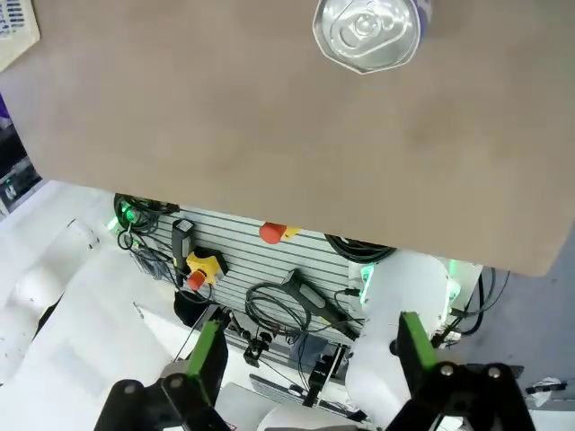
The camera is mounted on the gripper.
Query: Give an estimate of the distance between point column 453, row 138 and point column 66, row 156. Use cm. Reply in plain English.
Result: Just about 74.0 cm.
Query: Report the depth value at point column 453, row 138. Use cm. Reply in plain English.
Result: Looks like 26.7 cm.
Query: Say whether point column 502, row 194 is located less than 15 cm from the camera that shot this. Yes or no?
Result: no
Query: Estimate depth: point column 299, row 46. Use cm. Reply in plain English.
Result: 27.4 cm.
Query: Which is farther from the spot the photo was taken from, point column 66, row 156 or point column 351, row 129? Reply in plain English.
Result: Point column 66, row 156 is further away.
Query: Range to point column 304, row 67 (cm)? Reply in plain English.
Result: Roughly 28.6 cm.
